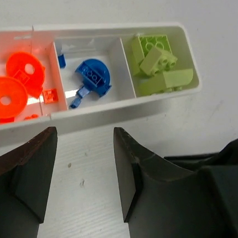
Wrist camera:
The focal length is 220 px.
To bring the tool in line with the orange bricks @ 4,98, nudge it left.
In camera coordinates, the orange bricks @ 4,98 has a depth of 242 millimetres.
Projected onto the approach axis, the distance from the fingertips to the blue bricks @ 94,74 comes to 125 millimetres.
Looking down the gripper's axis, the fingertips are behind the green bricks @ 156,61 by 122 millimetres.
